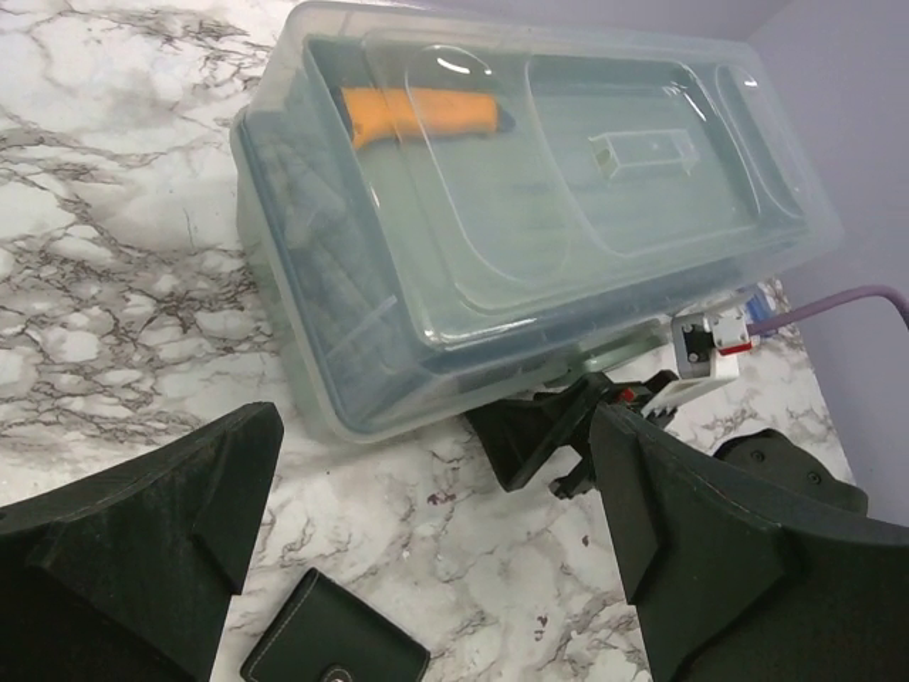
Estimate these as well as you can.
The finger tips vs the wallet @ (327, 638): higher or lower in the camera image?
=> Higher
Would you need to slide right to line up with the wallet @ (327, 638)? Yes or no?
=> No
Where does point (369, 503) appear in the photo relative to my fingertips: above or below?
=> Below
